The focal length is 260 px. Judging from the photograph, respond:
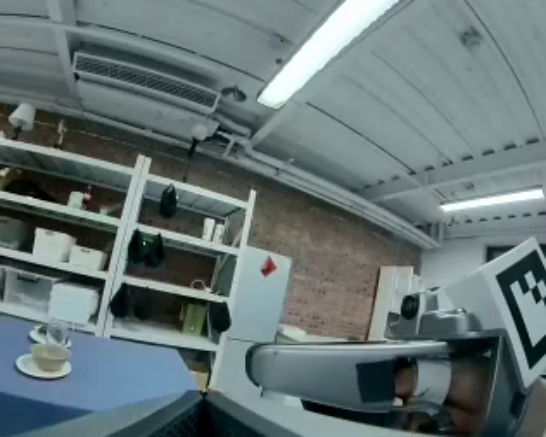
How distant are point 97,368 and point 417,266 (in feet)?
17.18

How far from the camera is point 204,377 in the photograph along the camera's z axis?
182.0cm

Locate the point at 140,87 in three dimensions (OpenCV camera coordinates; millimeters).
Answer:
(-1003, -1121, 1898)

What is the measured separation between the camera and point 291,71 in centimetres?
163.0

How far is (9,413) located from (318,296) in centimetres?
338.2

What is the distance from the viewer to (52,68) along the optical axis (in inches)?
74.38

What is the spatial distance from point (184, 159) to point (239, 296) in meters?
1.57

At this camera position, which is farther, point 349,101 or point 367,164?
point 367,164

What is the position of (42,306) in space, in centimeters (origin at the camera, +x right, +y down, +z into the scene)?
(-163.7, 58.6, 132.7)

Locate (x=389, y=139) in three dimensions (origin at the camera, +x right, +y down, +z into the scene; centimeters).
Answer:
(121.8, -83.5, 276.0)

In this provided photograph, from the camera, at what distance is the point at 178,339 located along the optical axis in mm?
1797

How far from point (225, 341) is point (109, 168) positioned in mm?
1692

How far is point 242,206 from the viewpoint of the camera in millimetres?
2244

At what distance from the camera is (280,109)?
7.418 feet

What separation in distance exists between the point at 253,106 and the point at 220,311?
6.459 feet

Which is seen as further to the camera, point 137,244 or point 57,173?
point 57,173

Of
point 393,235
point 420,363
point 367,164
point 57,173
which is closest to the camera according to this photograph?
point 420,363

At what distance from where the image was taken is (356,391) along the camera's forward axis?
10.7 centimetres

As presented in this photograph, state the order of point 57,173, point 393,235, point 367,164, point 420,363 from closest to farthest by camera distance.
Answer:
point 420,363, point 57,173, point 367,164, point 393,235

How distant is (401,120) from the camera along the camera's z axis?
2.45 metres

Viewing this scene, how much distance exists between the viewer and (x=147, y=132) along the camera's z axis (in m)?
2.39

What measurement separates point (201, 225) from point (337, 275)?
6.605 feet

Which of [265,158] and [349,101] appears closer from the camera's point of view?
[349,101]
